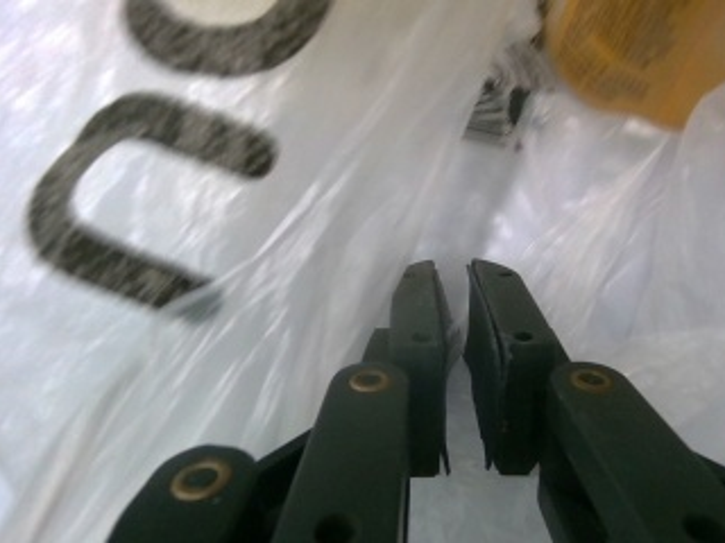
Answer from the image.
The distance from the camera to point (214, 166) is five inches.
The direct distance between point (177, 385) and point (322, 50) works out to four inches.
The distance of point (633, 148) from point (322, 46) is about three inches.
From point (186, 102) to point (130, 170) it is one inch.
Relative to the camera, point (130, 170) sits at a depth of five inches.
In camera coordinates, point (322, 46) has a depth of five inches.
